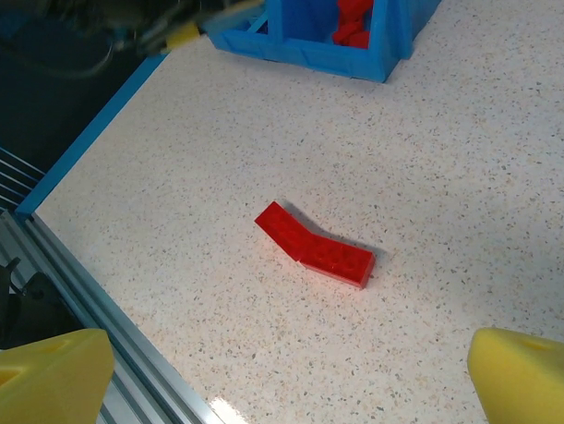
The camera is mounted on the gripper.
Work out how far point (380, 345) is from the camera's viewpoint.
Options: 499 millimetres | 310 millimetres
310 millimetres
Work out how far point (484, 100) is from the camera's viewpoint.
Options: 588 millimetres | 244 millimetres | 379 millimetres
379 millimetres
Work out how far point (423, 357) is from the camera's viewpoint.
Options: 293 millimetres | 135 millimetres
293 millimetres
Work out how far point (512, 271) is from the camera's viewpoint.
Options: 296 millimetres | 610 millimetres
296 millimetres
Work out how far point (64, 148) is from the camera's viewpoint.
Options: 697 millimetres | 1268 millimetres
697 millimetres
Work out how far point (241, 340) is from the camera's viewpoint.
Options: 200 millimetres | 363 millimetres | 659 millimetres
363 millimetres
